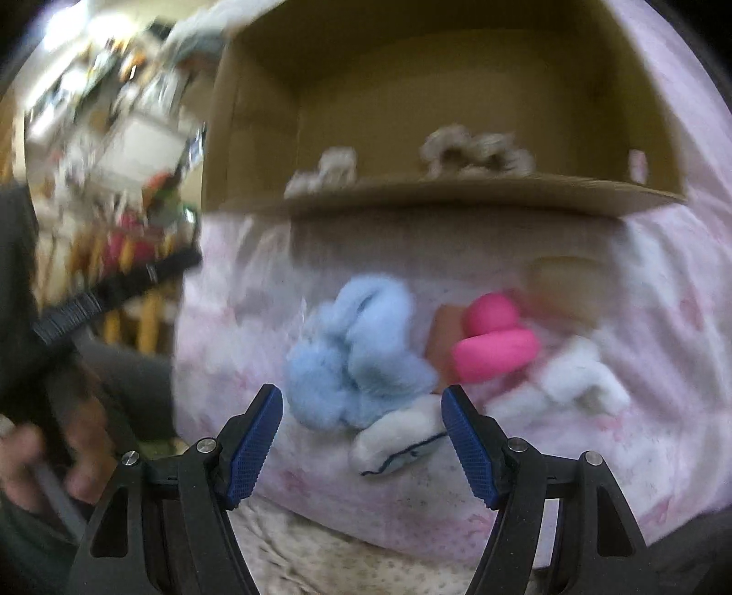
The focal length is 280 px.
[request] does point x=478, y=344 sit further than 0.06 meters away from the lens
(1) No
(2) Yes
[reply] (2) Yes
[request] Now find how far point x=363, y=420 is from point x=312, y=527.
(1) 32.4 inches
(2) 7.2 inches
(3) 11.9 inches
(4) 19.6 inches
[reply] (2) 7.2 inches
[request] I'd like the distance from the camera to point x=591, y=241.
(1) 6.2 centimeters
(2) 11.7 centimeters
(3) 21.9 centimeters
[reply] (2) 11.7 centimeters
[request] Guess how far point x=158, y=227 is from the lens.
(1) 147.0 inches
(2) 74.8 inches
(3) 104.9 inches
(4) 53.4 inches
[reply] (4) 53.4 inches
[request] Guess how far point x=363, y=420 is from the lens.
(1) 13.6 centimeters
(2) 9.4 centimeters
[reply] (1) 13.6 centimeters
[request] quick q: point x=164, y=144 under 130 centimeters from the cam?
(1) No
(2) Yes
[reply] (1) No
